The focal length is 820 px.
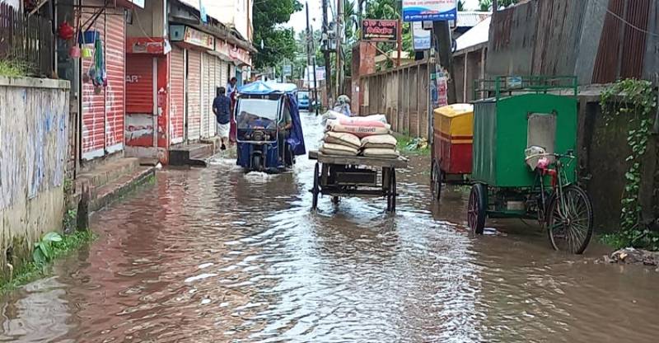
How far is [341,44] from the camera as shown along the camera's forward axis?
168 feet

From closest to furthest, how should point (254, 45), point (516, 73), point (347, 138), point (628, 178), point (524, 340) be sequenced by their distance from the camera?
point (524, 340) < point (628, 178) < point (347, 138) < point (516, 73) < point (254, 45)

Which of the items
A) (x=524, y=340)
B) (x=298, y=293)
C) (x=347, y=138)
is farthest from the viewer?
(x=347, y=138)

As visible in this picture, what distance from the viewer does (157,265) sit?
8.45 metres

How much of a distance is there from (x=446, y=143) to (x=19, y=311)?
7.92 metres

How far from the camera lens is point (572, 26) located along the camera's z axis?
13.3 m

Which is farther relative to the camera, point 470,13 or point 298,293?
point 470,13

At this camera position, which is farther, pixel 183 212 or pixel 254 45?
pixel 254 45

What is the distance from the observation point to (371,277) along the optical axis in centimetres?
802

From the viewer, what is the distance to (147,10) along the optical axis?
59.1ft

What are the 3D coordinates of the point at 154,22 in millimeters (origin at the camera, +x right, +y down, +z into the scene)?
(-3922, -3331, 18266)

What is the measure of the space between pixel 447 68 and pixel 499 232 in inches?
298

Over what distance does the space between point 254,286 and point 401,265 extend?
1825mm

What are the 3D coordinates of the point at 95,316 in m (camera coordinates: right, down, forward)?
(-1.85, 1.14, 6.45)

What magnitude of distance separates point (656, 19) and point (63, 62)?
8.53 metres

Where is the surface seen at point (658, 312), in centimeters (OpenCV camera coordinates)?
(278, 119, 690)

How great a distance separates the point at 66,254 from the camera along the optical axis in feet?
28.4

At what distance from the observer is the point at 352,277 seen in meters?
8.01

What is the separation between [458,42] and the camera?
30.7m

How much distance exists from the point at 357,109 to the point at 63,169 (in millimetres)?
41065

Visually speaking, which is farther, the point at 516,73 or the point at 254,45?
the point at 254,45

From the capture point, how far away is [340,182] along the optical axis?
12109 millimetres

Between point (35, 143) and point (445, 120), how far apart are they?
6901 mm
